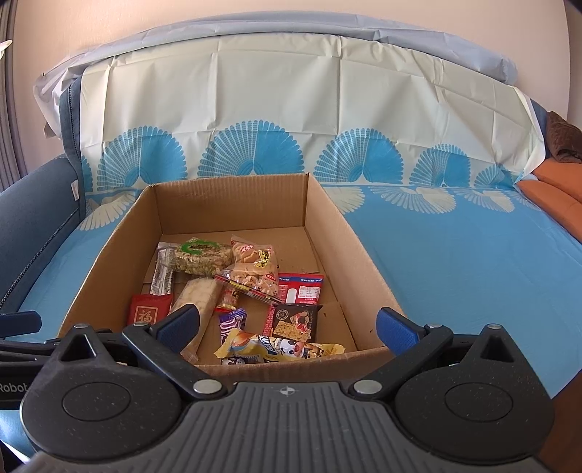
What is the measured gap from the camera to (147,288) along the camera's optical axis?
13.72 inches

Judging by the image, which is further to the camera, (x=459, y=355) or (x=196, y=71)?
(x=196, y=71)

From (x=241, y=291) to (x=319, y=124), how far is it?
1.661ft

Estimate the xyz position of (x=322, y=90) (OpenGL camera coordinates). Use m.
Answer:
(0.087, 0.396, -0.618)

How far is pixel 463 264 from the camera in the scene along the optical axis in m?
0.435

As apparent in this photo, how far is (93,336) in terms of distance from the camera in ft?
0.237

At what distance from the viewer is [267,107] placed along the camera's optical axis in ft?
2.019

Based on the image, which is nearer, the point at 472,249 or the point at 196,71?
the point at 472,249

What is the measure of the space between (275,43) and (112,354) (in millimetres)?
735

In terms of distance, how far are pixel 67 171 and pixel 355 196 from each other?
764 mm

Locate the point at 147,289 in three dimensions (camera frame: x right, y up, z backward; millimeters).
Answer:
(-202, -65, -349)

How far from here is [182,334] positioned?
10.8cm

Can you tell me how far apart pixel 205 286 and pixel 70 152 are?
627mm

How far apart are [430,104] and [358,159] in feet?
0.993

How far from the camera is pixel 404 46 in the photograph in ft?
1.987

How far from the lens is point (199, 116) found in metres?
0.595

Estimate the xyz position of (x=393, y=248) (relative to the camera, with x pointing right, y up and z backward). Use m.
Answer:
(0.195, -0.009, -0.479)

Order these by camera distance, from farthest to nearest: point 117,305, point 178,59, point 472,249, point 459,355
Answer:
1. point 178,59
2. point 472,249
3. point 117,305
4. point 459,355

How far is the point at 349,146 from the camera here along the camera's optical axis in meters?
0.683

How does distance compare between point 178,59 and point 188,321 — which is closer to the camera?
point 188,321

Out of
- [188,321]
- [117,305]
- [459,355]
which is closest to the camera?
[459,355]

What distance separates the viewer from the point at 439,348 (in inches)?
2.80

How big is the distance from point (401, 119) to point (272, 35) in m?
0.425
